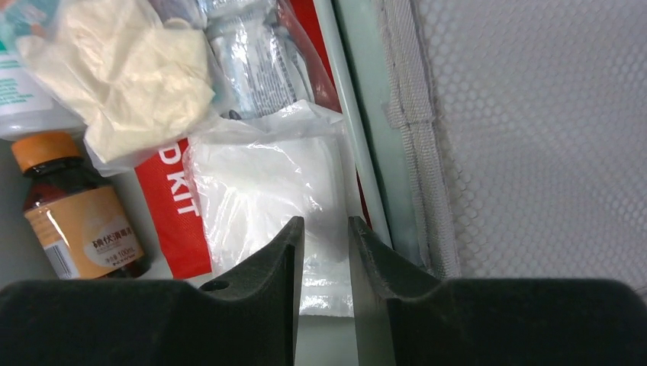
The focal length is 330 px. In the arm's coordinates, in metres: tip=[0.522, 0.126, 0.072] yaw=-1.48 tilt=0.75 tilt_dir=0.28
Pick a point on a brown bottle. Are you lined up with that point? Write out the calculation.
Brown bottle: pixel (75, 213)
Where the gripper would land, going straight down: (327, 220)
Error right in the picture ≈ -0.144 m
Error up in the picture ≈ -0.004 m
Picture right, in the arm's axes = (cos(yaw), sin(yaw)) = (cos(-1.48), sin(-1.48)) = (0.091, -0.996)
Picture up, in the arm's axes = (-sin(yaw), cos(yaw)) = (0.996, 0.091)
Move = error right · picture right + error up · picture up = -0.144 · (0.091, -0.996) + (-0.004) · (0.996, 0.091) = (-0.017, 0.143) m
Goal = tip + move = (0.522, 0.126) + (-0.017, 0.143) = (0.505, 0.269) m
Length of the move = √((-0.017)² + 0.143²) = 0.144 m
Lined up (within 0.02 m)? 0.144 ≥ 0.02, so no
